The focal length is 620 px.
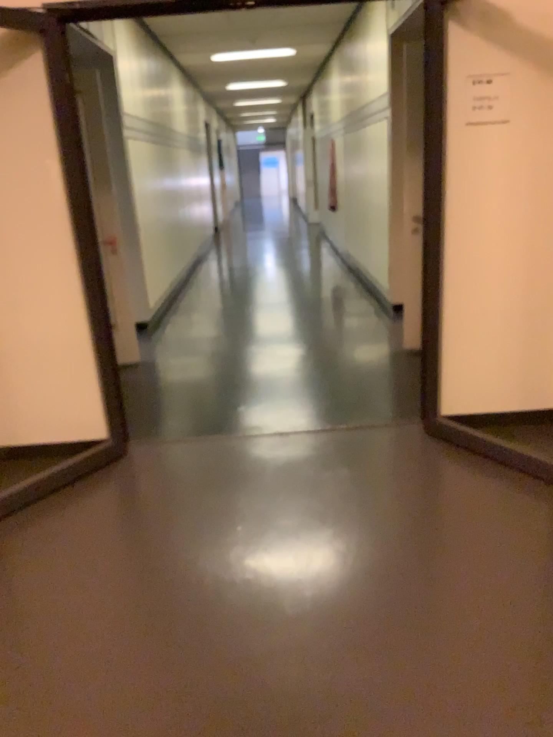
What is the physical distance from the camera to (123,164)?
16.2ft

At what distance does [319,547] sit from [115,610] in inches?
31.7

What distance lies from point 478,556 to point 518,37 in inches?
90.1

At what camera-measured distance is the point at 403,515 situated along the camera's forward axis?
104 inches

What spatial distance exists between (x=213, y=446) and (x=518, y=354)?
1.72 metres

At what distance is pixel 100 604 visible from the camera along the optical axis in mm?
2219

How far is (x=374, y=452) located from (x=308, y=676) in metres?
1.53

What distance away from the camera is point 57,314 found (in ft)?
10.5

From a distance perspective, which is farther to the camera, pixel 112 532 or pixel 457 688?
pixel 112 532

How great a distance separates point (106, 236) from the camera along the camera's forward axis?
4.67 metres

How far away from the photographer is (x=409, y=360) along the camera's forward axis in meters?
4.54

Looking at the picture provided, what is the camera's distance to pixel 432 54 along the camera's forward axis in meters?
2.81

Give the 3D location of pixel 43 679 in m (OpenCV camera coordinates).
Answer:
(-0.71, 0.98, 1.90)

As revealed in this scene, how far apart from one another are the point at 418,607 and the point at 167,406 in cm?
232

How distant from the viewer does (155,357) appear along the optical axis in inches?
196

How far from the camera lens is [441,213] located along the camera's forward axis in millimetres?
3066

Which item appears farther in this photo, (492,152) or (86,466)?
(86,466)

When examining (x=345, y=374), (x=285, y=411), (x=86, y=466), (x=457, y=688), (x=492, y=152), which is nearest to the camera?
(x=457, y=688)

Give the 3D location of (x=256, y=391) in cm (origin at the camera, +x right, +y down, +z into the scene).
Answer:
(-13, 21, 416)

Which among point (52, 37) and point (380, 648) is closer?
point (380, 648)

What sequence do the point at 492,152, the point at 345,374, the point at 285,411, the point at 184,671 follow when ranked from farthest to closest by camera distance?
the point at 345,374 → the point at 285,411 → the point at 492,152 → the point at 184,671

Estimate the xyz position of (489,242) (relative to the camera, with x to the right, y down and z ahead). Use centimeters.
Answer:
(108, -60, 312)

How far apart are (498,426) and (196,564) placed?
5.91 ft
